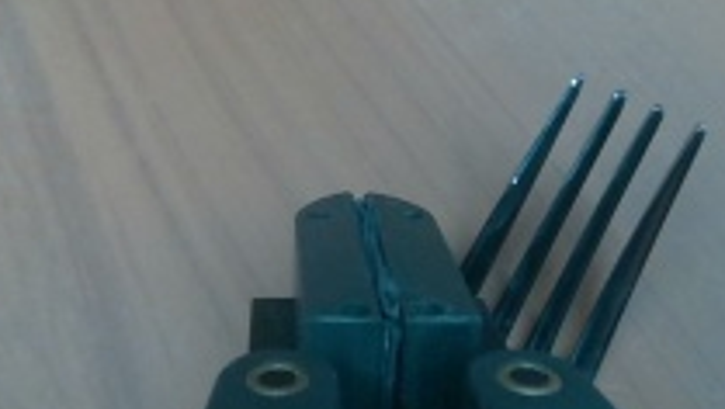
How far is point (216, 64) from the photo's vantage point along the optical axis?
128 millimetres

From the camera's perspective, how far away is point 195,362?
0.12 meters

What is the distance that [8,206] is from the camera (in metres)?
0.12

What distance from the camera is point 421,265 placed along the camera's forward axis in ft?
0.28

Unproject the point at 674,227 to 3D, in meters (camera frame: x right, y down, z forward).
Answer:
(0.048, 0.004, 0.121)

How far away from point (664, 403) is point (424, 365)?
5.5 centimetres

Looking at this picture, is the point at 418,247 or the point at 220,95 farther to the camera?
the point at 220,95

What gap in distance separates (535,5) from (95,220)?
0.270ft

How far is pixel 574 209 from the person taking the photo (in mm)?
122

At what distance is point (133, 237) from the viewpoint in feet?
0.39

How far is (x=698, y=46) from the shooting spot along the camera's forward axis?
12.9cm

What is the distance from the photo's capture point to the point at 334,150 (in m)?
0.12

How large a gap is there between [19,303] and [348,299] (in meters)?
0.07

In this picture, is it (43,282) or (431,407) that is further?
(43,282)

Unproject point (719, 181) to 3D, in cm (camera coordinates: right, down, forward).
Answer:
(5.6, -0.4, 12.3)

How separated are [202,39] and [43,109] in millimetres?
30

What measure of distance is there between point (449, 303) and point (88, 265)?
66mm

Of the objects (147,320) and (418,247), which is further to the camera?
(147,320)

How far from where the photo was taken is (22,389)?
11.3cm

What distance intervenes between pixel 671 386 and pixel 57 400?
9.3 centimetres

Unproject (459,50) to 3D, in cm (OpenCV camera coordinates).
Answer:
(1.6, -2.6, 12.9)
